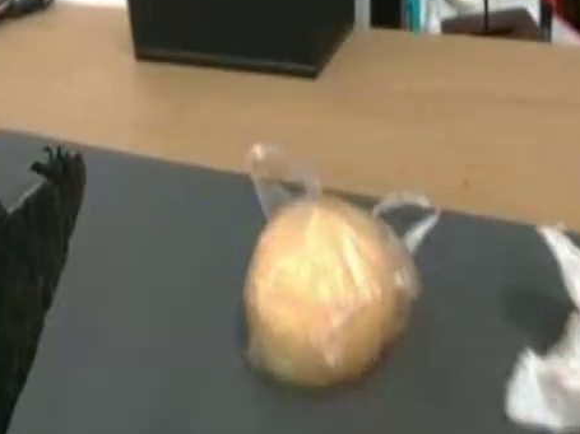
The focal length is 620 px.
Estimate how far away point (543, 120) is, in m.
0.488
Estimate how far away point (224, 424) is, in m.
0.299
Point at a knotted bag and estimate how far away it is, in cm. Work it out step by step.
Pixel: (330, 290)
Opposite edges: (248, 264), (417, 272)
Apparent size = sqrt((417 - 248)**2 + (272 - 264)**2) = 169 px
Real size ~ 8.5 cm
Distance = focal length * real size / apparent size = 620 * 8.5 / 169 = 31.2 cm
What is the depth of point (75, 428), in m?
0.303
